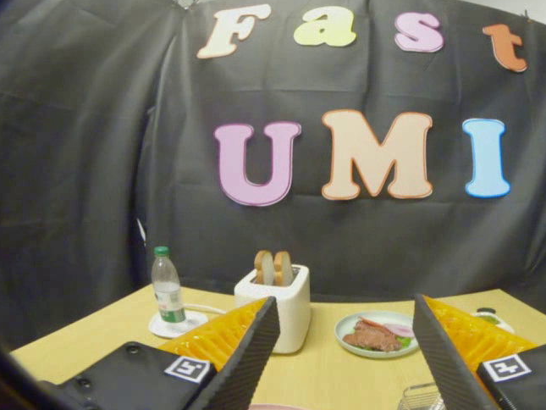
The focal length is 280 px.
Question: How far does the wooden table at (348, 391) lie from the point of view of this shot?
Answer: around 0.356 meters

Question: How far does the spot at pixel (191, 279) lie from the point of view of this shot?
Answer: around 0.962 meters

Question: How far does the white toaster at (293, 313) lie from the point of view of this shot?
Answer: around 0.491 meters

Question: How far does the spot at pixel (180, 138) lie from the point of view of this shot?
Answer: around 0.950 meters

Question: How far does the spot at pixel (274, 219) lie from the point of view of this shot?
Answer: around 0.866 meters

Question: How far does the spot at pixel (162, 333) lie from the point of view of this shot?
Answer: around 0.551 meters

